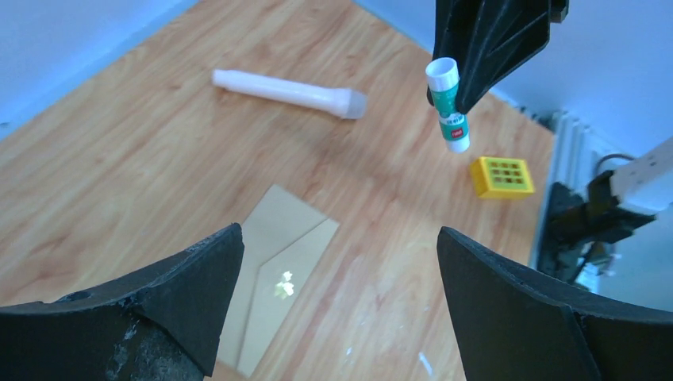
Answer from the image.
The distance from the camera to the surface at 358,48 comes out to 25.6 inches.
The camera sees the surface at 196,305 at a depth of 4.0 inches.
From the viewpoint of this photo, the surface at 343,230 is 19.2 inches away.
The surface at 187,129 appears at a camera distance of 19.0 inches.
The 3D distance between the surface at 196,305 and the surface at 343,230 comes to 15.4 inches.
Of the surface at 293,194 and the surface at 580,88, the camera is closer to the surface at 293,194.
